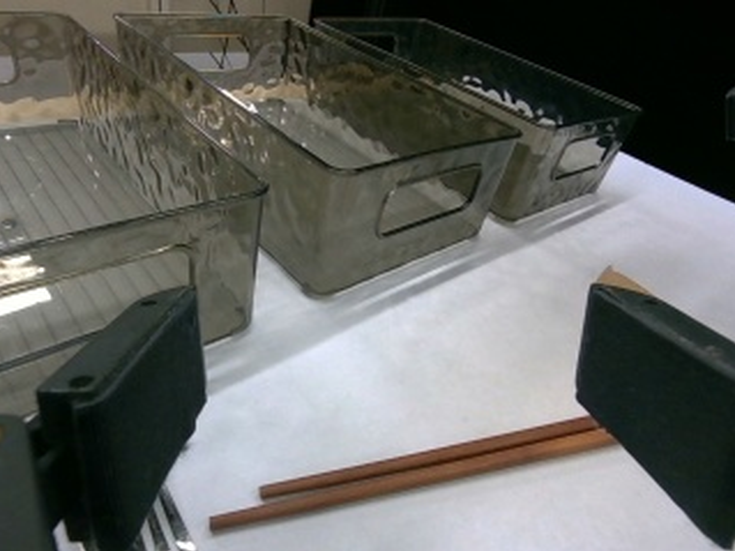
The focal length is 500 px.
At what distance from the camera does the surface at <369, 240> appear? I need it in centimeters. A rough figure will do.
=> Around 26 cm
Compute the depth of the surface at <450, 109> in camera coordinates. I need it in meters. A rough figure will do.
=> Around 0.34 m
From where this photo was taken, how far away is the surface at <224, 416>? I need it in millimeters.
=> Around 200 mm
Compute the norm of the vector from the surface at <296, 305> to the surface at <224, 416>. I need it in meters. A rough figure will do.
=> Around 0.08 m
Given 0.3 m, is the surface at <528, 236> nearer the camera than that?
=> No
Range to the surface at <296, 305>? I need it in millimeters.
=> Around 261 mm
